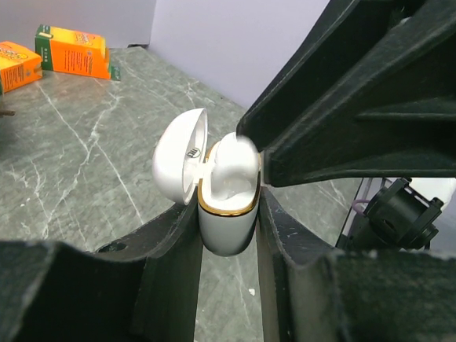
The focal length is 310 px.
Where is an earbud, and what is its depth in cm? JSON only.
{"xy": [234, 174], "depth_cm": 10.3}
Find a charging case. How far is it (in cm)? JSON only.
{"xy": [181, 167], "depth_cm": 10.3}
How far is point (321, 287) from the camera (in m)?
0.035
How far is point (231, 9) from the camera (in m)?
0.757
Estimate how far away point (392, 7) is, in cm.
11.4
